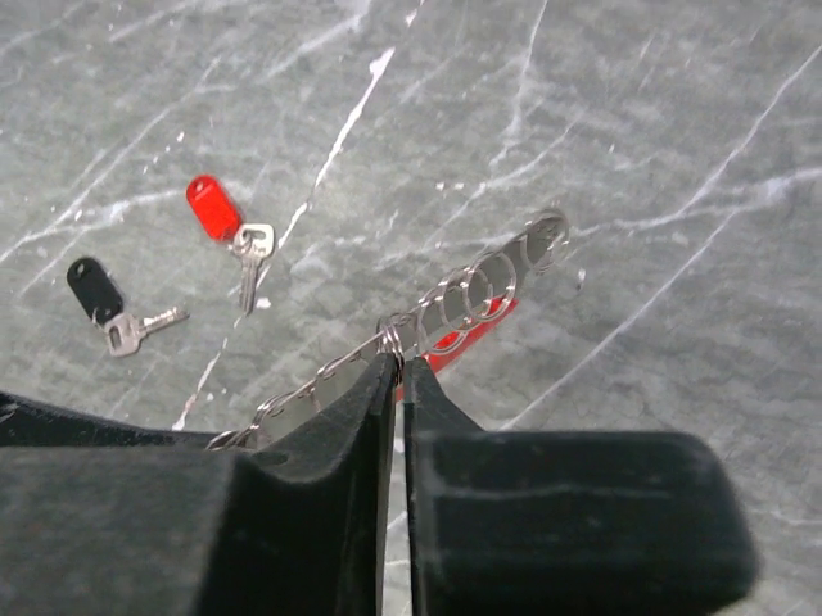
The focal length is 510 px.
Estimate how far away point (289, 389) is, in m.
0.277
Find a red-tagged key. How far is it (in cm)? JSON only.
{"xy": [209, 202], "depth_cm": 30.4}
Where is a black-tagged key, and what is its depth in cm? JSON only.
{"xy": [98, 295], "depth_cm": 30.4}
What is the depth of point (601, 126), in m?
0.283
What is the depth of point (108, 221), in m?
0.317
